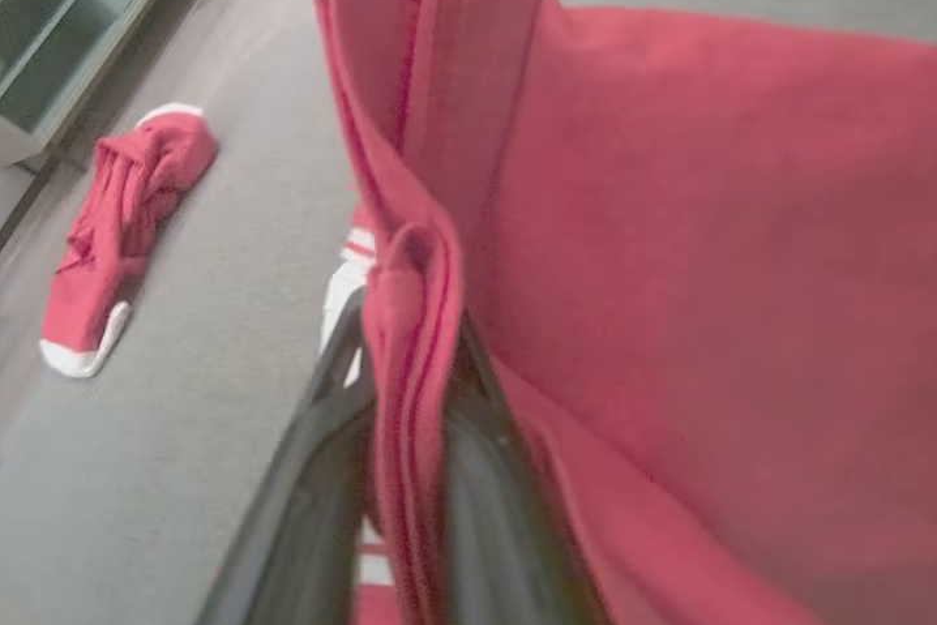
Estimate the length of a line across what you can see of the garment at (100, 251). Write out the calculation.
Real size ≈ 22.5 cm
Opposite edges: (44, 359), (179, 104)
Apparent size = √((179 - 44)² + (359 - 104)²) = 289 px
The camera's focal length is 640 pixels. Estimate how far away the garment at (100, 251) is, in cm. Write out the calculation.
Distance = focal length × real size / apparent size = 640 × 22.5 / 289 = 49.8 cm
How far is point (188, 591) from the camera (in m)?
0.277
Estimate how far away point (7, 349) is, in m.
1.804
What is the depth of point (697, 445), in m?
0.129
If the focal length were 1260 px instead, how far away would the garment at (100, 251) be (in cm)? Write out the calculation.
Distance = focal length × real size / apparent size = 1260 × 22.5 / 289 = 98.1 cm
